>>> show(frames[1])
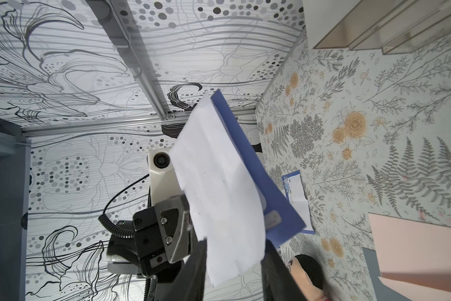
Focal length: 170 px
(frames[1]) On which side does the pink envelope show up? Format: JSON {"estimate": "right"}
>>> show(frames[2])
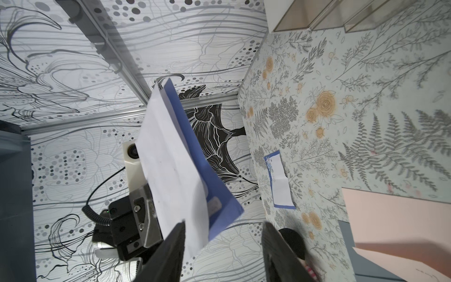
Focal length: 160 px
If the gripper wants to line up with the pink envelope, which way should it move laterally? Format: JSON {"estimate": "right"}
